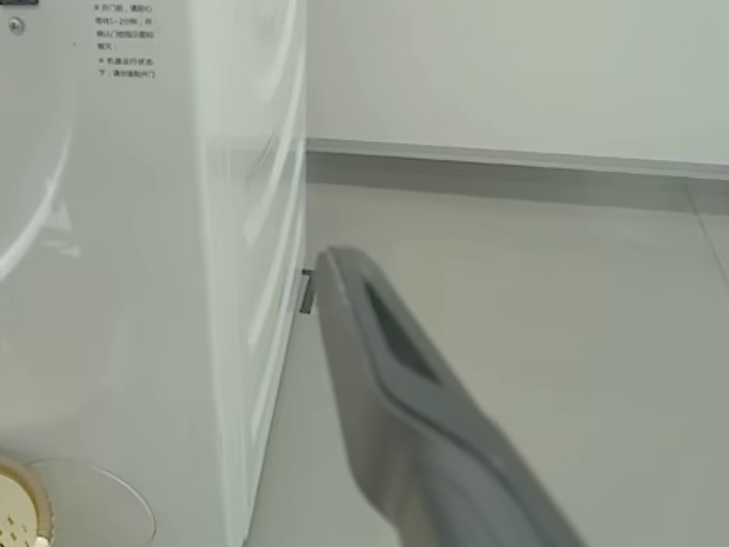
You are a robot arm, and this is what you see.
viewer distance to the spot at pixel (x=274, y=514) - 68 centimetres
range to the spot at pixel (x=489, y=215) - 110 centimetres
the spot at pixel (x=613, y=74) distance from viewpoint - 99 centimetres
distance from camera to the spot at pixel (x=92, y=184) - 42 centimetres
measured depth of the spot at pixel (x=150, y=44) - 38 centimetres
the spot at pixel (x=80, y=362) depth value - 48 centimetres
